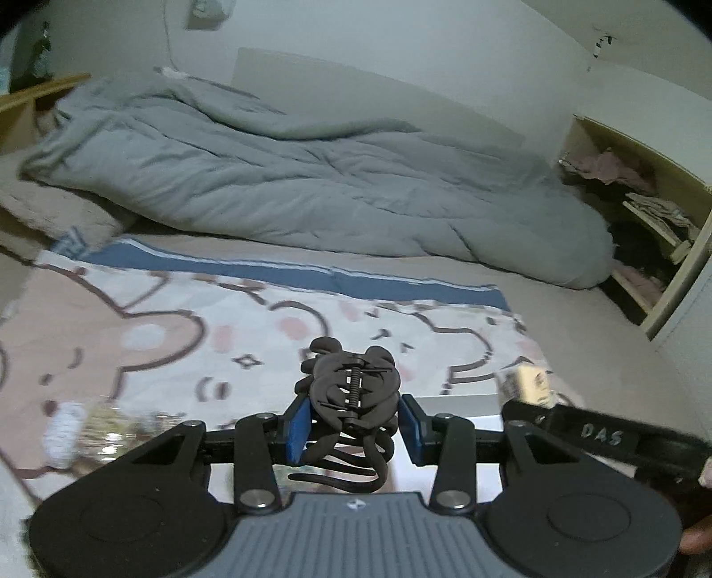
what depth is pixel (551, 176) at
108.7 cm
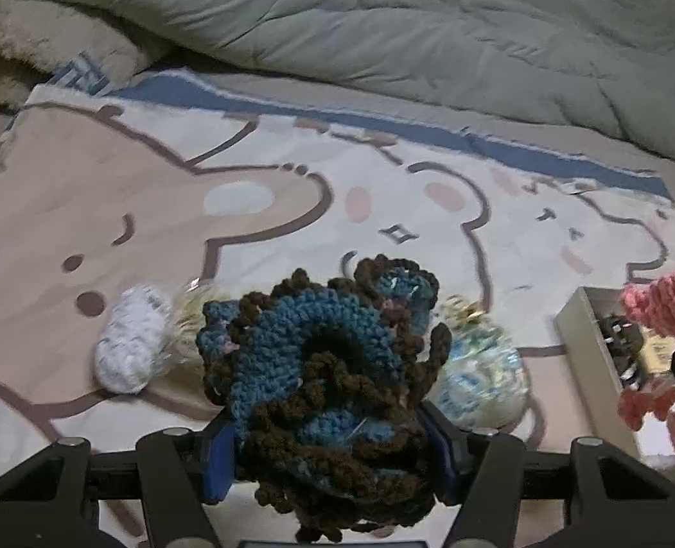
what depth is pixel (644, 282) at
51.3 cm
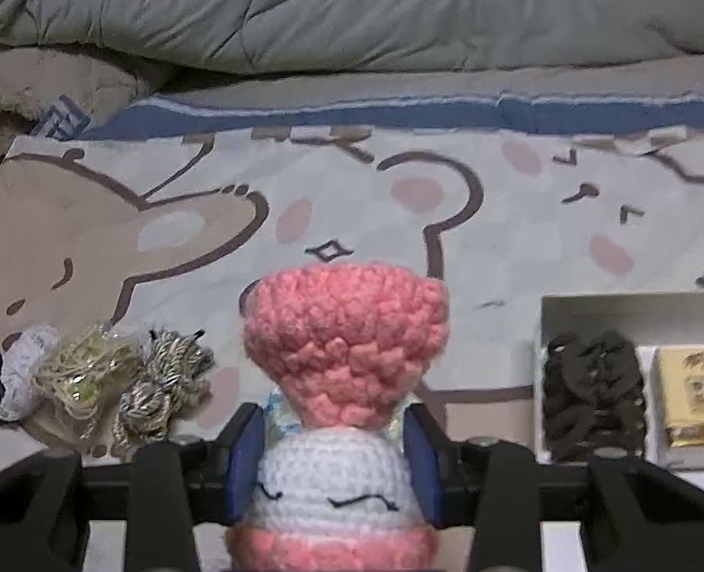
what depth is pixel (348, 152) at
53.7 cm
